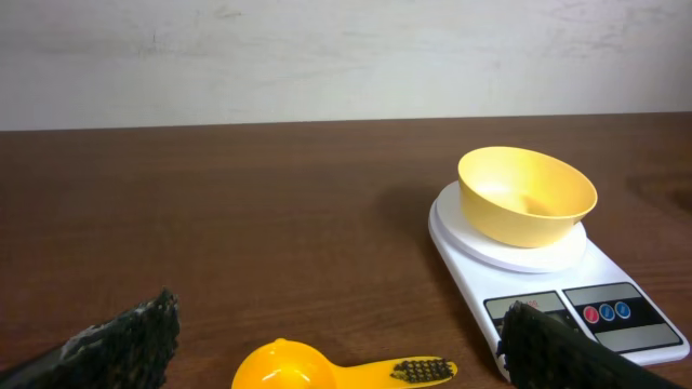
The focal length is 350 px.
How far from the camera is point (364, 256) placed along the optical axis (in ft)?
1.148

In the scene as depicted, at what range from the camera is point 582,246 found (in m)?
0.319

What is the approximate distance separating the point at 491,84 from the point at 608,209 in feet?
0.993

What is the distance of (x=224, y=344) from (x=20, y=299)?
18.3 centimetres

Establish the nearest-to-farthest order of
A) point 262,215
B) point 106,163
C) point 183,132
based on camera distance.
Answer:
point 262,215
point 106,163
point 183,132

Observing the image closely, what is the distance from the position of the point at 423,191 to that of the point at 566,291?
0.198 m

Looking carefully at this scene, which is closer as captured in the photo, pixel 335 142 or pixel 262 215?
pixel 262 215

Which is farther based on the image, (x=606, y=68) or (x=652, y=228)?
(x=606, y=68)

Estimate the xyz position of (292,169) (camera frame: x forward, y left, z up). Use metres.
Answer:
(0.483, 0.074, 0.036)

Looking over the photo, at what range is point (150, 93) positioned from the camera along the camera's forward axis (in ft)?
1.800

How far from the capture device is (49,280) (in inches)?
12.16

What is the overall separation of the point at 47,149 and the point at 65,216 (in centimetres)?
19.4

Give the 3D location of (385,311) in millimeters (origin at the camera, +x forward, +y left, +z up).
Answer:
(295, -33, -98)

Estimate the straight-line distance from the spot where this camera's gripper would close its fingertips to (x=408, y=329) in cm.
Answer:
20.8

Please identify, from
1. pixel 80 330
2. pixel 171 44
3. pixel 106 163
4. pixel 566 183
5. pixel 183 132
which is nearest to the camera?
pixel 80 330

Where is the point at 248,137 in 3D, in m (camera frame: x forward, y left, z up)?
(0.556, 0.155, 0.091)

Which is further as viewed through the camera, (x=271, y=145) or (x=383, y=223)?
(x=271, y=145)

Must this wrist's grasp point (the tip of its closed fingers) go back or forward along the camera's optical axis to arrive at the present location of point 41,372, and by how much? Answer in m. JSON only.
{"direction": "back", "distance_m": 0.038}

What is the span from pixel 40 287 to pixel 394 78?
536 millimetres

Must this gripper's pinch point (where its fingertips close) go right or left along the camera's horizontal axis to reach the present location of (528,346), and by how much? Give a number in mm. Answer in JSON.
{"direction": "right", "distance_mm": 47}

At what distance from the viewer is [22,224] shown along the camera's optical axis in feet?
1.208

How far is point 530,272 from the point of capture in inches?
11.84

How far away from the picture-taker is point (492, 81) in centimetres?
63.0

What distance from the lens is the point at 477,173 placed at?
36.5cm

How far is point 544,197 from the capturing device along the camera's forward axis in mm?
358

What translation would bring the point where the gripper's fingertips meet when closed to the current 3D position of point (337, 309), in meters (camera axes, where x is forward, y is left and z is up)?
(0.200, 0.006, -0.063)

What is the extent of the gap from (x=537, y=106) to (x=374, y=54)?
1.130ft
